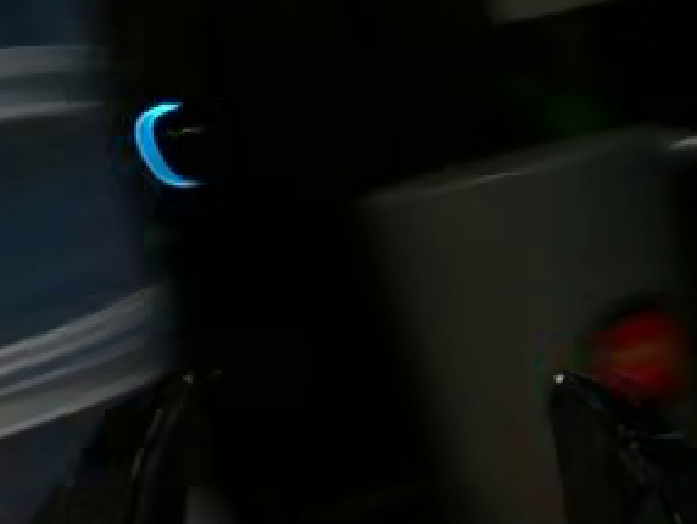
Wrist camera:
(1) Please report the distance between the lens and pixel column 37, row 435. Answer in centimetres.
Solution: Approximately 31.9 centimetres.
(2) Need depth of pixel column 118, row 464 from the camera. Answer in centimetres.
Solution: Looks like 8.5 centimetres.
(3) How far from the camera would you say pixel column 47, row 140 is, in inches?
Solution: Depth: 13.6 inches.
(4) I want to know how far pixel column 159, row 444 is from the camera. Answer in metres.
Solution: It's roughly 0.089 metres from the lens.
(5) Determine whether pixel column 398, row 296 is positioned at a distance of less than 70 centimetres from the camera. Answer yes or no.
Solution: yes
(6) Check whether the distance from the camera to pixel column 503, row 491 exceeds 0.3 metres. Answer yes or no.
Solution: yes
